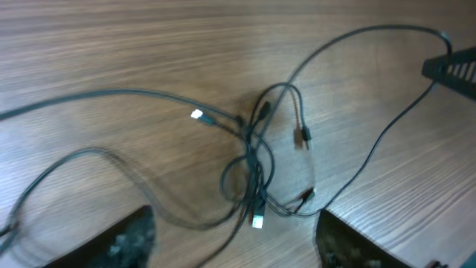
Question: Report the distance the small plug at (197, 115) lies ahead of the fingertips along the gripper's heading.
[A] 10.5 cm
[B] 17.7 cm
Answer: B

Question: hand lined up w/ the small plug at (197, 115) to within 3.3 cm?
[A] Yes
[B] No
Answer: B

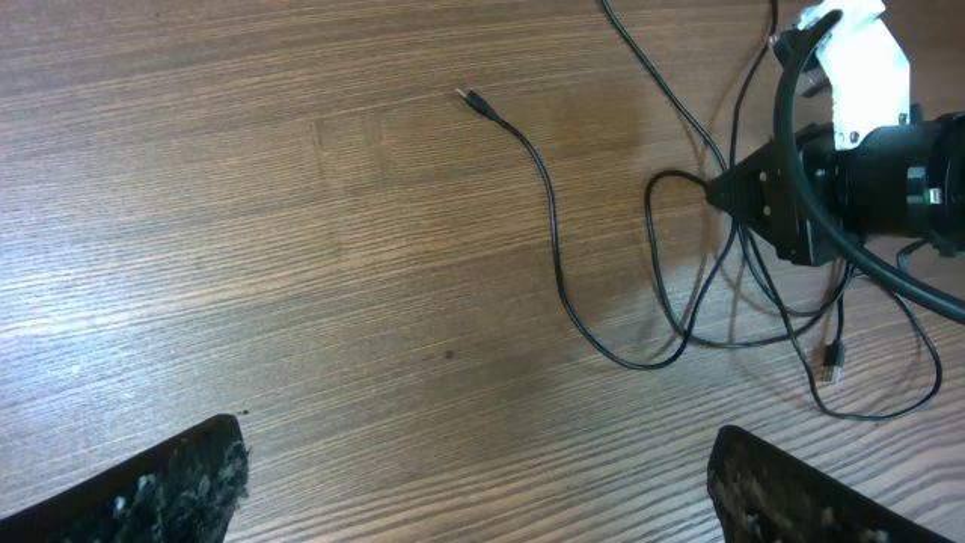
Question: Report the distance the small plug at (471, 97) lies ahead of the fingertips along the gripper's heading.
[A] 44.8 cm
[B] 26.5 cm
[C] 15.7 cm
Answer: B

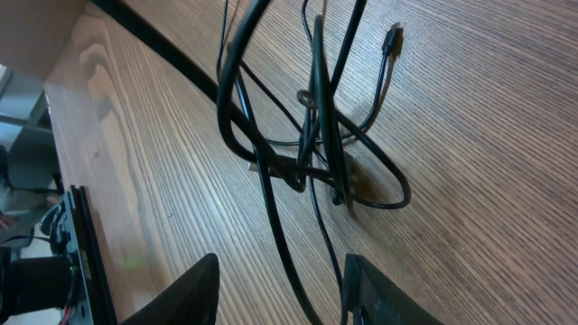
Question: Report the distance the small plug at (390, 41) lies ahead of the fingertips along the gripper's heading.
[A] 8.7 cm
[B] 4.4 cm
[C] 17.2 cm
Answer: C

